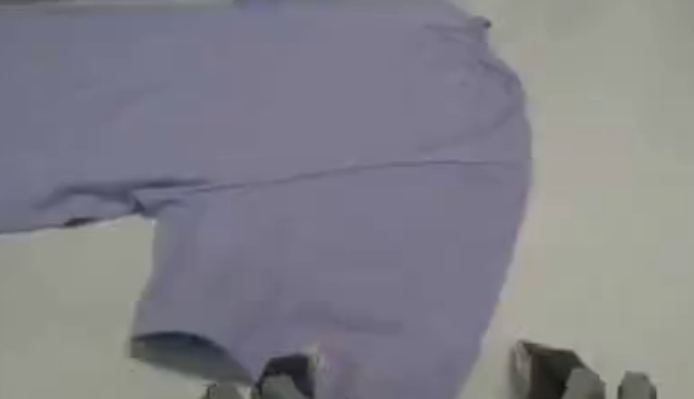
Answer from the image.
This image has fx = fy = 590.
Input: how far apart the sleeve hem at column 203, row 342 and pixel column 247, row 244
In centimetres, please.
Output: approximately 6.6 centimetres
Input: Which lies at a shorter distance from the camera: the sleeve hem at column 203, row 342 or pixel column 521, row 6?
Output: the sleeve hem at column 203, row 342
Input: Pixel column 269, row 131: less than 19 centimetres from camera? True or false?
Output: false
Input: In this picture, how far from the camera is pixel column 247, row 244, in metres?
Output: approximately 0.302 metres
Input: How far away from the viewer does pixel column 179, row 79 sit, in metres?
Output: approximately 0.488 metres
